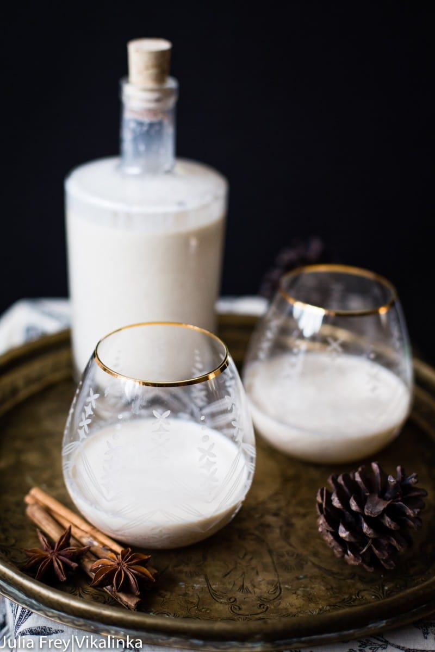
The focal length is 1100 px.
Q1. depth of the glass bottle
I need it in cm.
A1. 61.5 cm

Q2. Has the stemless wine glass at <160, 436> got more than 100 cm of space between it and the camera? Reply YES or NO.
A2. NO

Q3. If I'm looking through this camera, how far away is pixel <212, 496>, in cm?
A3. 51.4 cm

